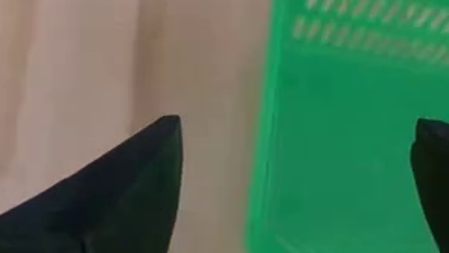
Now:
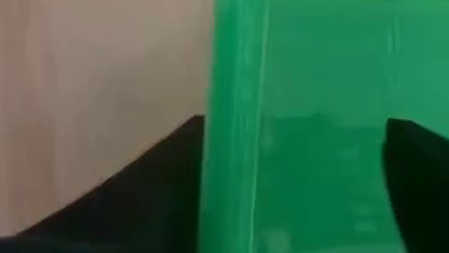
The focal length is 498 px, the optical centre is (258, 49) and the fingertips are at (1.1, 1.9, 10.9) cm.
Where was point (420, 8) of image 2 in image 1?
[371, 60]
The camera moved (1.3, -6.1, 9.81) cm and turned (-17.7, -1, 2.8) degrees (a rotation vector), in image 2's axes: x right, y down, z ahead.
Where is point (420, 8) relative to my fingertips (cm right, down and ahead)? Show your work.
In image 1: (371, 60)
Lens distortion: small
Without the rotation = (371, 60) rotated by (17.7, 1, -2.8) degrees = (382, -104)
Shift in y = -104 - 8 = -112 px
Pixels from centre = -104 - 49 = -153 px
Depth = (focal length * move down - pixels from centre * move ahead) / shift = (498 * (-6.1) - (-153) * 9.81) / (-112) = (-3037.8 - (-1500.93)) / (-112) = -1536.87 / (-112) = 13.7 cm
Right of the camera = (x - centre x) * depth / focal length = (420 - 258) * 13.7 / 498 = 4.5 cm
Down from the camera = (y - centre y) * depth / focal length = (8 - 49) * 13.7 / 498 = -1.1 cm
Offset = (right, down, depth) - fingertips = (4.5, -1.1, 13.7) - (1.1, 1.9, 10.9) = (3.4, -3.0, 2.8) cm
Would the fingertips close on that exact spot? no
